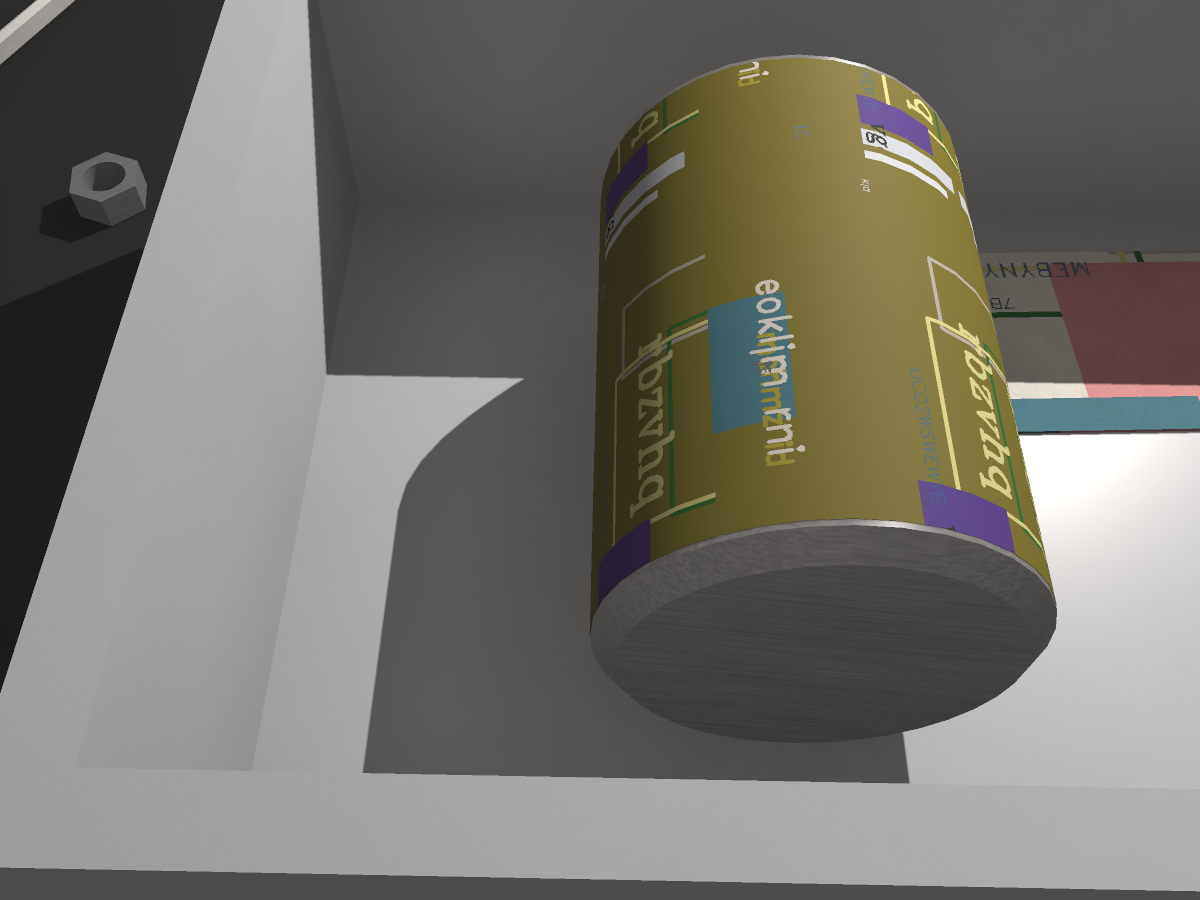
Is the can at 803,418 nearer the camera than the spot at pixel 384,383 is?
Yes

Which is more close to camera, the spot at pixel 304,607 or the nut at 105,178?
The spot at pixel 304,607

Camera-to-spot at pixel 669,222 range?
0.21m

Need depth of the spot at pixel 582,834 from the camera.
0.14m

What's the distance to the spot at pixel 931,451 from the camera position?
0.17m

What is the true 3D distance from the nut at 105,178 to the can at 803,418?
0.22m

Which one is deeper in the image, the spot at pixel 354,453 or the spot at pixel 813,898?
The spot at pixel 354,453

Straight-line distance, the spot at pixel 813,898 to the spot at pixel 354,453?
0.15m

